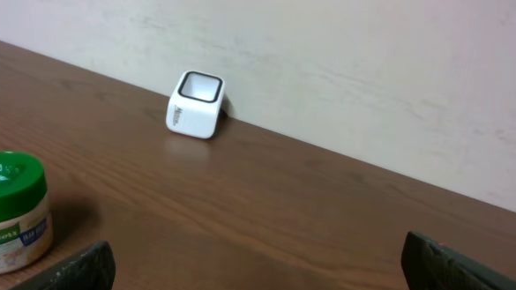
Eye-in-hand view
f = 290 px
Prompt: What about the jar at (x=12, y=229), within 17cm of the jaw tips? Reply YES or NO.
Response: NO

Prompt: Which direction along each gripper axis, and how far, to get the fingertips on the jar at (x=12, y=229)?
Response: 18.3cm to the left, 6.8cm down, 10.0cm forward

